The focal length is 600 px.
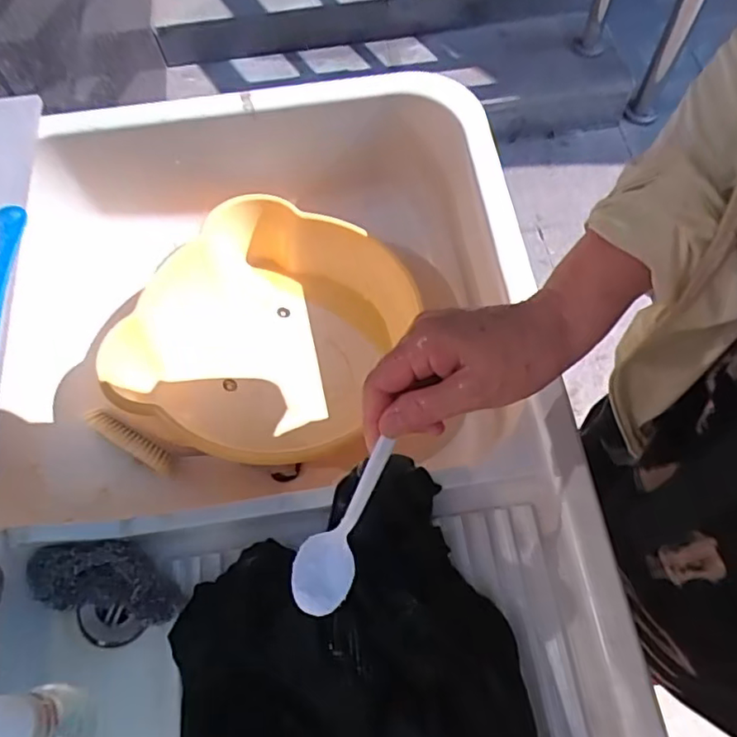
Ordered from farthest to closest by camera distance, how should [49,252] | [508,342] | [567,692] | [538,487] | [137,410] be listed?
1. [49,252]
2. [137,410]
3. [538,487]
4. [567,692]
5. [508,342]

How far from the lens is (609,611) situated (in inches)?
17.27

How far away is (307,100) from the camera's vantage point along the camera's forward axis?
2.179ft

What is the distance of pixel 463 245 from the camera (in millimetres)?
860

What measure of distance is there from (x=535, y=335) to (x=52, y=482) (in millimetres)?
556

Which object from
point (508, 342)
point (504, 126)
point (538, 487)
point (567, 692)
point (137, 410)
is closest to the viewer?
point (508, 342)

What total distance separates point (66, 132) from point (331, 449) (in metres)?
0.45

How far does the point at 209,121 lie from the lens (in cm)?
66.9

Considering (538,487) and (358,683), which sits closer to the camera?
(358,683)

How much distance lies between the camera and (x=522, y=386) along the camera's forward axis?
329 millimetres

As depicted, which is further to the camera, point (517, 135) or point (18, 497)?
point (517, 135)

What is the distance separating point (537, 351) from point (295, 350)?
17.93 inches

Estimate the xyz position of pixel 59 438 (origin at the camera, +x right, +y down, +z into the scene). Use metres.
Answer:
(-0.346, 0.078, 0.671)

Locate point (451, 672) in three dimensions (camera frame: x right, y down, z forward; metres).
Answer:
(0.061, 0.222, 0.437)

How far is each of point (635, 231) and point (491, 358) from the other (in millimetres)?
103

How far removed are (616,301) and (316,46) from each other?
173.0 centimetres

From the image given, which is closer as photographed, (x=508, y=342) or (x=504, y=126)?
(x=508, y=342)

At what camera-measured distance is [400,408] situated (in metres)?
0.34

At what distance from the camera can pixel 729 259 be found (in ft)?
1.01

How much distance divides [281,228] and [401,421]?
478mm

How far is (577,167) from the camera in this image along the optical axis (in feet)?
5.83

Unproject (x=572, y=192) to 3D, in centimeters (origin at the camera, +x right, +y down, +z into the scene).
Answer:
(60.1, -51.8, 176.2)

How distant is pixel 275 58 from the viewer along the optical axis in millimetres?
1731
